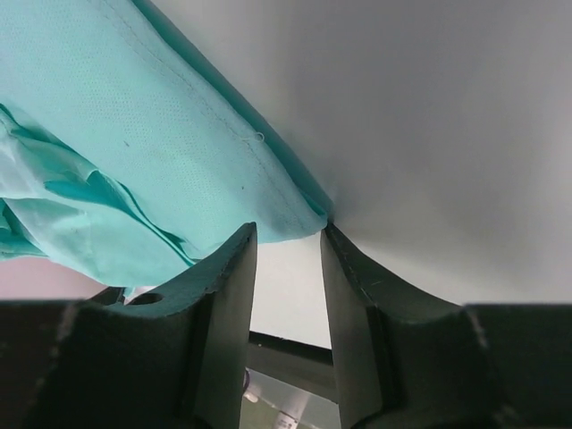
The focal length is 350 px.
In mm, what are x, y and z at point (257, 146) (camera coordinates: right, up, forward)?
(-12, 26, 126)

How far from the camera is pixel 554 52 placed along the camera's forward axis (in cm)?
6.6

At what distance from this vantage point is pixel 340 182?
0.118 metres

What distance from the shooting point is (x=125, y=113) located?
0.146 m

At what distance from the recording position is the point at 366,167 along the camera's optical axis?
0.108m

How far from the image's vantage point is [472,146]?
0.086m

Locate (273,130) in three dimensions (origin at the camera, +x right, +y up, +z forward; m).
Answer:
(-0.006, 0.029, 0.118)

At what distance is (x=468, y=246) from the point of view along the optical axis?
108 mm

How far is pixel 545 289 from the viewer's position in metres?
0.104

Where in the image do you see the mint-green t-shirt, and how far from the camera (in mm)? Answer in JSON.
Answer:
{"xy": [161, 143], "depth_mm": 149}

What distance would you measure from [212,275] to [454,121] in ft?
0.238

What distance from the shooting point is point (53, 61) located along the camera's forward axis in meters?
0.143

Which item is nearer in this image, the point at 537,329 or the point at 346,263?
the point at 537,329

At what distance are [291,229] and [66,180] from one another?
16.5 centimetres

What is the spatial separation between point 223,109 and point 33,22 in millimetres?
82

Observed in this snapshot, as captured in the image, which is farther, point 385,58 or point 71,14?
point 71,14

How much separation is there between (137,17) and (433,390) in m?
0.127
